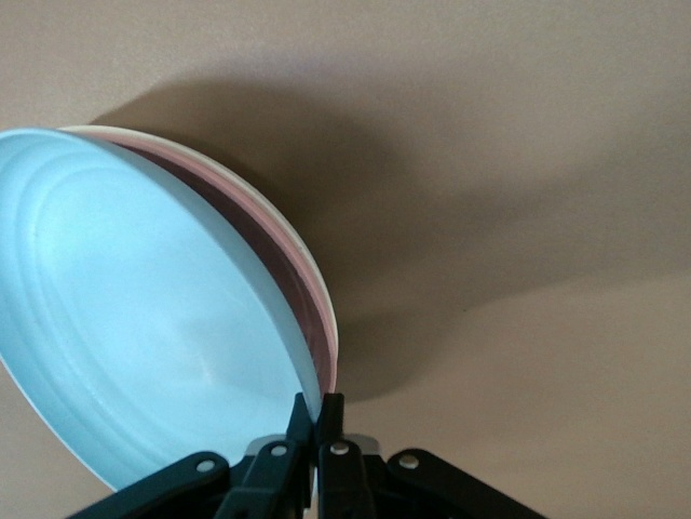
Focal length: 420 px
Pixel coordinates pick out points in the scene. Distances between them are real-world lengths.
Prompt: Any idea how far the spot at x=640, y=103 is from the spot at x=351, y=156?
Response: Just about 0.111 metres.

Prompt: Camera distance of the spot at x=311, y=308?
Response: About 0.172 metres.

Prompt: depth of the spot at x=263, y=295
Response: Approximately 0.133 metres.

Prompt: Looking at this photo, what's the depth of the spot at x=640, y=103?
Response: Looks like 0.152 metres.

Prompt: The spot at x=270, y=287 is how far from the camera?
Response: Close to 0.138 metres.

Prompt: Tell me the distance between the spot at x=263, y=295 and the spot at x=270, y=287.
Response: 0.005 metres

